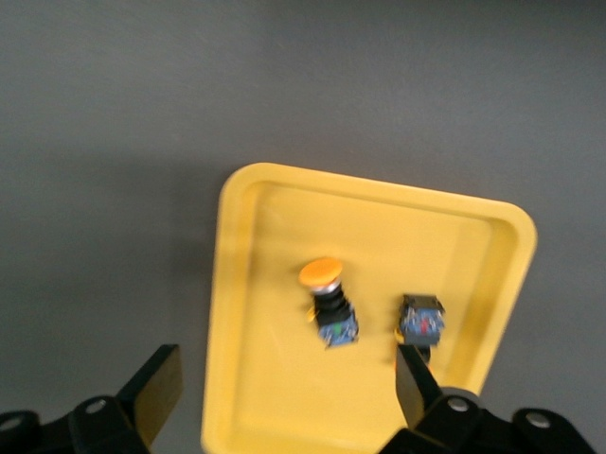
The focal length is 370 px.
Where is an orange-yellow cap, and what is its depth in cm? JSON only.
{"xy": [320, 271], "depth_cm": 32.7}
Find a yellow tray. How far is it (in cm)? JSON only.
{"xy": [282, 392], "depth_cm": 39.6}
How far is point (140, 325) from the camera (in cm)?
37.9
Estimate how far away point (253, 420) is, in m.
0.41
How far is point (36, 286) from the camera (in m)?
0.37
